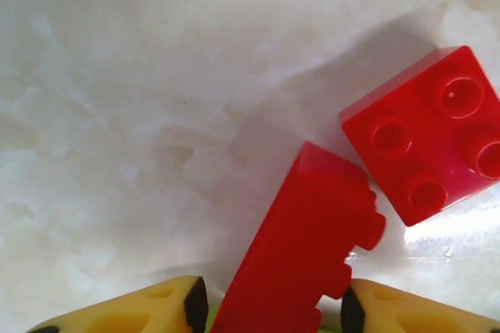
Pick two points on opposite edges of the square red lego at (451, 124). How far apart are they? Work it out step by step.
Physical span ≈ 3.1 cm
Edge pixels: (368, 172), (498, 98)
Span in pixels = √((498 - 368)² + (172 - 98)²) = 150 px
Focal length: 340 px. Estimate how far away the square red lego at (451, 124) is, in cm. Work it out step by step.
Depth = focal length × physical span / span in pixels = 340 × 3.1 / 150 = 7.0 cm
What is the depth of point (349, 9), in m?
0.090
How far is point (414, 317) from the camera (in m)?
0.070
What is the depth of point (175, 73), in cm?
10.2
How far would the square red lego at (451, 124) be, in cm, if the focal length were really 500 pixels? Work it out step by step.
Depth = focal length × physical span / span in pixels = 500 × 3.1 / 150 = 10.3 cm
